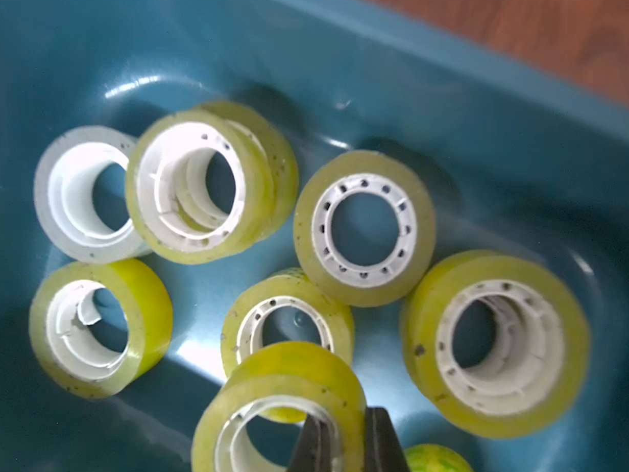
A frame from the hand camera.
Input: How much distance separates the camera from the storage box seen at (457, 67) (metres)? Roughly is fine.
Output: 0.06
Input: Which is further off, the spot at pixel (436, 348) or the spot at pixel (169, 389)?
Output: spot at pixel (169, 389)
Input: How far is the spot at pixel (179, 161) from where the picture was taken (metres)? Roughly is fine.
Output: 0.12
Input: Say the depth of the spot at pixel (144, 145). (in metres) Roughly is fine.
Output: 0.11
